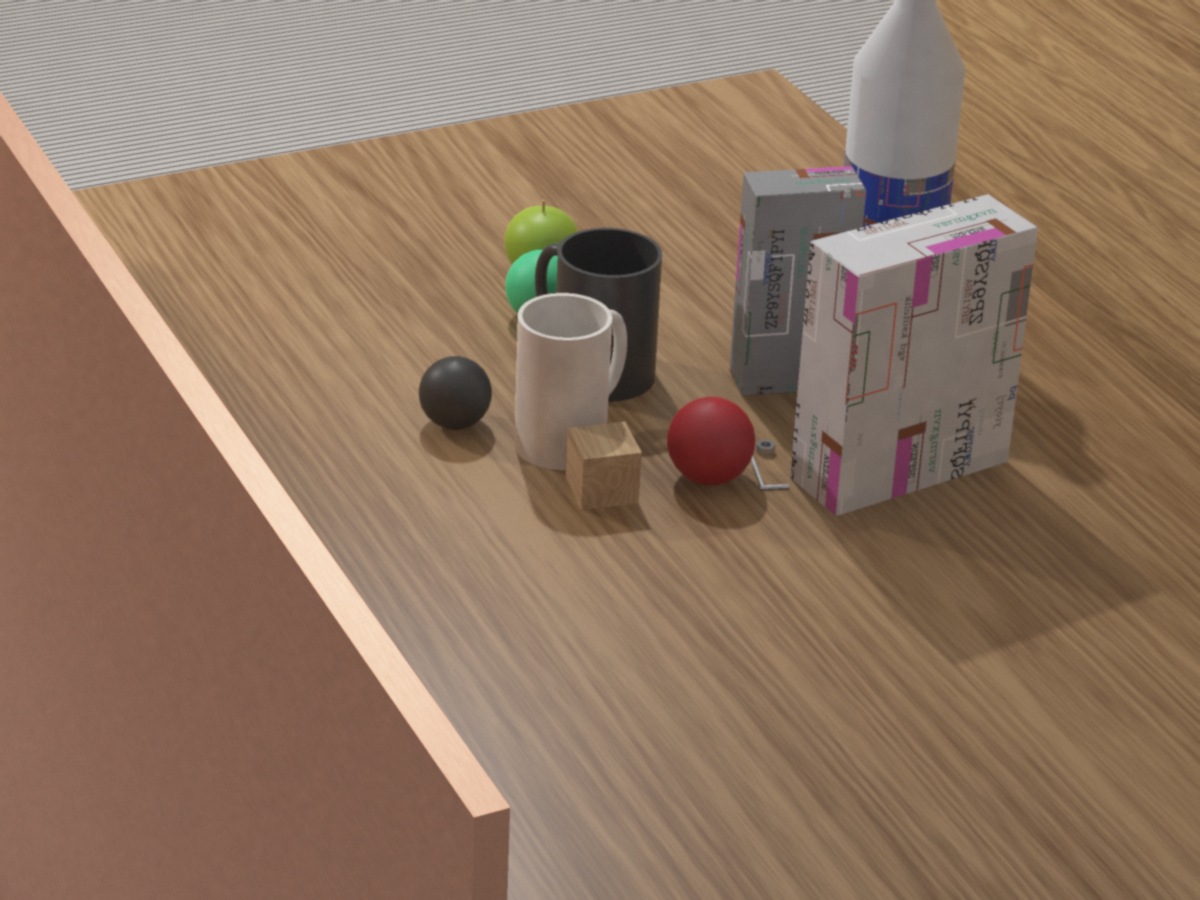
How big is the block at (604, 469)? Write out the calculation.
True size ≈ 6.2 cm
Opposite edges: (599, 424), (608, 506)
Apparent size = √((608 − 599)² + (506 − 424)²) = 82 px
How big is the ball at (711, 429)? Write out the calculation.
True size ≈ 6.6 cm
Opposite edges: (711, 396), (711, 484)
Apparent size = 484 − 396 = 88 px
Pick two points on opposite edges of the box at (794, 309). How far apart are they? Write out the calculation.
True size ≈ 18.4 cm
Opposite edges: (789, 392), (805, 169)
Apparent size = √((805 − 789)² + (392 − 169)²) = 224 px
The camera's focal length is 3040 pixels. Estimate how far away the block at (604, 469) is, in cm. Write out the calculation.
Depth = focal length × true size ÷ apparent size = 3040 × 6.2 ÷ 82 = 229.9 cm
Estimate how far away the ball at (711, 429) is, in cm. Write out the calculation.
Depth = focal length × true size ÷ apparent size = 3040 × 6.6 ÷ 88 = 228.0 cm
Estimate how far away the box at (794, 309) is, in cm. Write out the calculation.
Depth = focal length × true size ÷ apparent size = 3040 × 18.4 ÷ 224 = 249.7 cm
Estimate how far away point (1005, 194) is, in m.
2.933
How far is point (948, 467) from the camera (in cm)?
230.8
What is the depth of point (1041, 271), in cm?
290.3
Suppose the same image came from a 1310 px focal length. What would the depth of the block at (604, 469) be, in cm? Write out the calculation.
Depth = focal length × true size ÷ apparent size = 1310 × 6.2 ÷ 82 = 99.0 cm
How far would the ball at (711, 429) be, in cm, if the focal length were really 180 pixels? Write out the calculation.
Depth = focal length × true size ÷ apparent size = 180 × 6.6 ÷ 88 = 13.5 cm
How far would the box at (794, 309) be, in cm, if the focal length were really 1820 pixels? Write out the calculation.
Depth = focal length × true size ÷ apparent size = 1820 × 18.4 ÷ 224 = 149.5 cm
